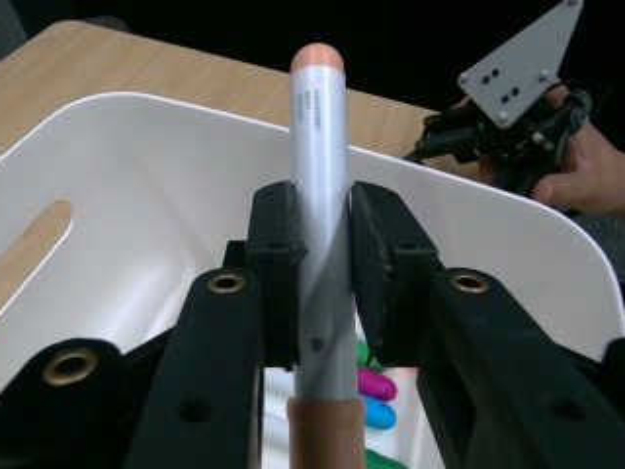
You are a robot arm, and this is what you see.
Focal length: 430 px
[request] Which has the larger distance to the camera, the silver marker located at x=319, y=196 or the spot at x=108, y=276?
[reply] the spot at x=108, y=276
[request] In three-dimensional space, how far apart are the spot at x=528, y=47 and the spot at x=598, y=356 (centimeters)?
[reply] 19.7 cm
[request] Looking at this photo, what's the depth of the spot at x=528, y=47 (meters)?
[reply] 0.269 m
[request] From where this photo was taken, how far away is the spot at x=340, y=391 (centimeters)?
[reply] 10.0 cm
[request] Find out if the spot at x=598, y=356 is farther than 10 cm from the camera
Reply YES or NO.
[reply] YES
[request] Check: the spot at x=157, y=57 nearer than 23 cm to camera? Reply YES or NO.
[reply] NO
